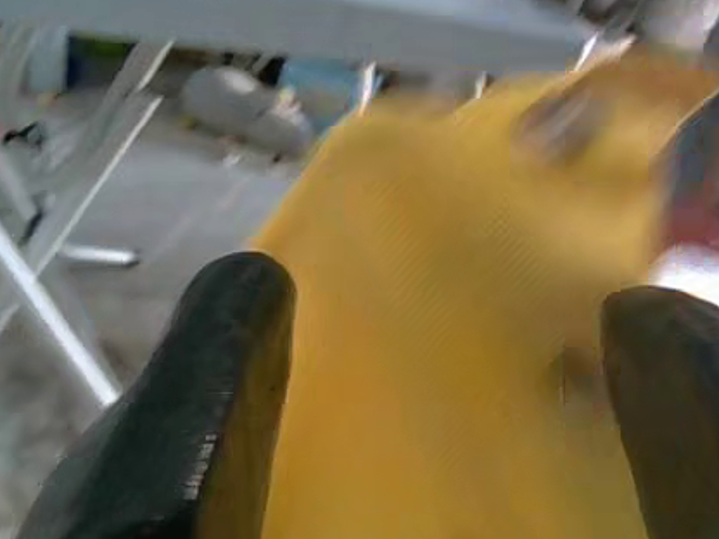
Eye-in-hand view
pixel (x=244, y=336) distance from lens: 3 in
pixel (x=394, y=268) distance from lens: 5 in
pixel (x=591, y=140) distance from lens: 5 in
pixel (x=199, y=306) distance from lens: 3 in
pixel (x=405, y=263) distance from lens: 5 in
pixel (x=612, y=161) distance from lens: 5 in
